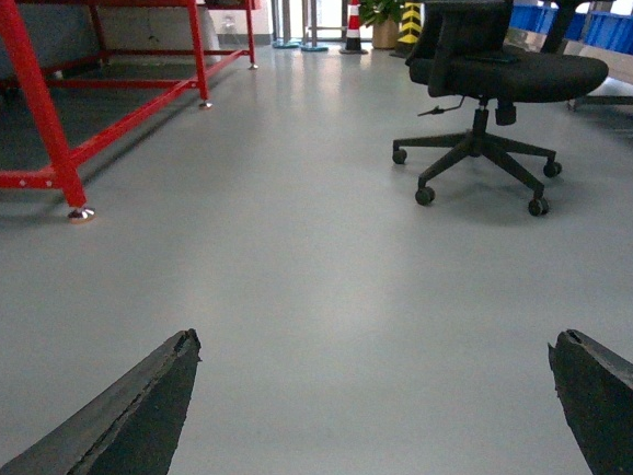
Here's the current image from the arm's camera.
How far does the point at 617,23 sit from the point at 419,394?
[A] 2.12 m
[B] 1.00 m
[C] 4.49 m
[A]
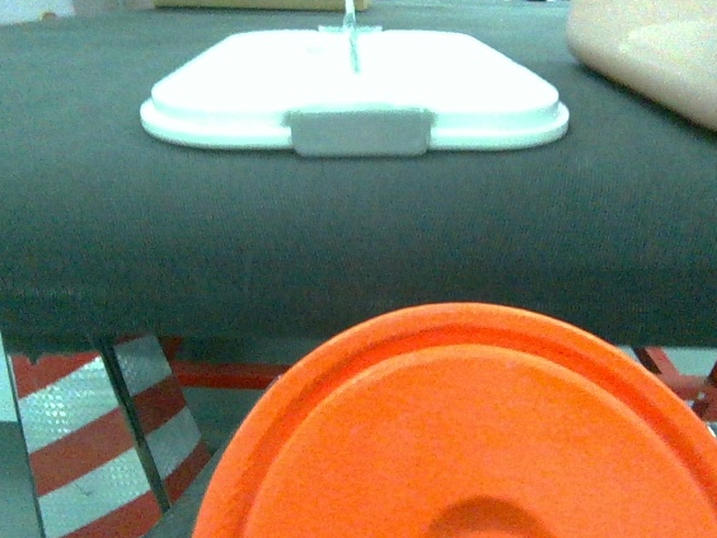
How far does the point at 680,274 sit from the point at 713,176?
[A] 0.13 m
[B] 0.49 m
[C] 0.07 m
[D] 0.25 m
[C]
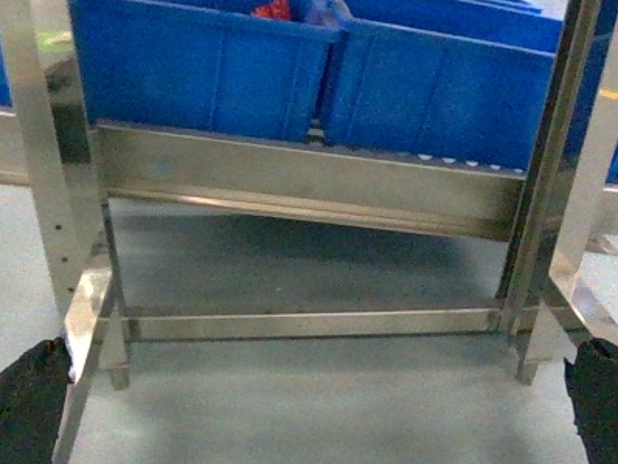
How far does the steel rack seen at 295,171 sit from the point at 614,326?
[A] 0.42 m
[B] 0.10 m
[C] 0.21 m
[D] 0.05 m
[A]
